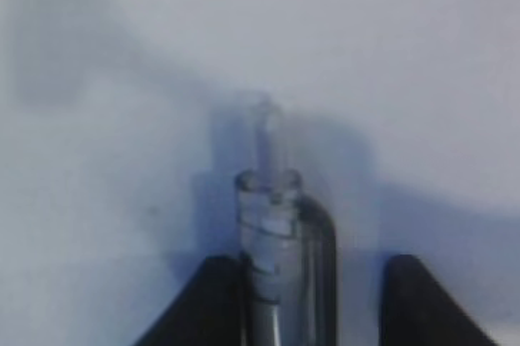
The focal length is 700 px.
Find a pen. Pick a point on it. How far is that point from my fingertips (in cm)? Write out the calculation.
Where the fingertips would meet: at (311, 306), depth: about 12.0 cm
Pen: at (289, 255), depth: about 10.5 cm
Forward = object depth - fingertip depth = 10.5 - 12.0 = -1.5 cm
Right of the fingertips: about -0.4 cm
Down from the fingertips: about -1.2 cm
Straight-line distance = sqrt(forward^2 + right^2 + down^2) = sqrt((-1.5)^2 + (-0.4)^2 + (-1.2)^2) = 2.0 cm
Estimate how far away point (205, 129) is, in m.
0.11
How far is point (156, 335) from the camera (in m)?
0.09
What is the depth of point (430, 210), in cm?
11.0
